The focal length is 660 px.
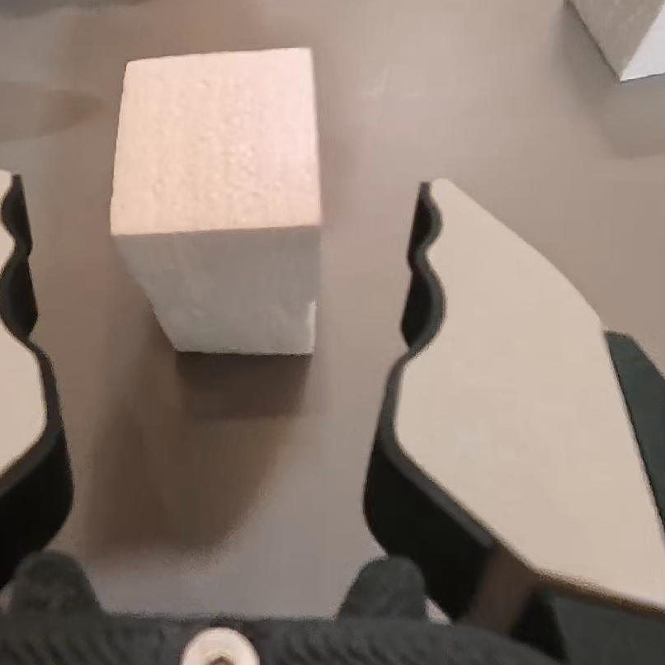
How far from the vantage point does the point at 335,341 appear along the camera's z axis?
0.235 meters

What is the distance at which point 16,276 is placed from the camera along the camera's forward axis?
0.302 feet

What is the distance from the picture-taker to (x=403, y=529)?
0.266 feet

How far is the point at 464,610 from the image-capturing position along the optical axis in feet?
0.259

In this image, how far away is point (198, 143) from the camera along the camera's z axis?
0.474 ft

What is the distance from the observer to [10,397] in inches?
2.96

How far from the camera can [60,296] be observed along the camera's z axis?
0.237m
